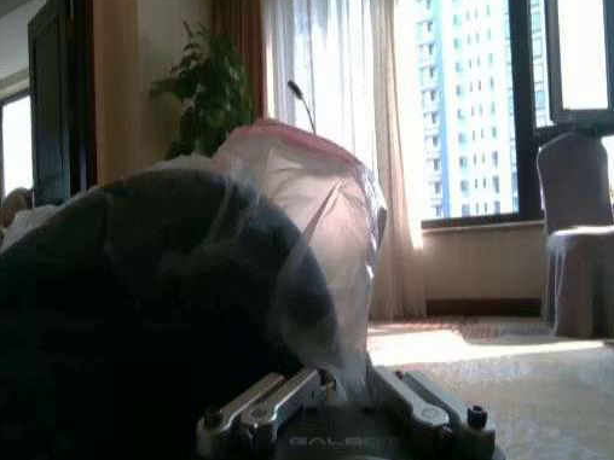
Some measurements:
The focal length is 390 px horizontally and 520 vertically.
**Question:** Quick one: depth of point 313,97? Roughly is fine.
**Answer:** Maybe 322 centimetres.

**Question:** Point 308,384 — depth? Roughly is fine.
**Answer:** Depth: 16 centimetres.

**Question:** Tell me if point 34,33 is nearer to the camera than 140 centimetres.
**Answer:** No.

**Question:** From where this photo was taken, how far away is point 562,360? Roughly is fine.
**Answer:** Approximately 163 centimetres.

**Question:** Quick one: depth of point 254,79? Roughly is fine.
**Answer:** Roughly 338 centimetres from the viewpoint.

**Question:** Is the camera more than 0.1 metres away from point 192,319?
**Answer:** Yes.

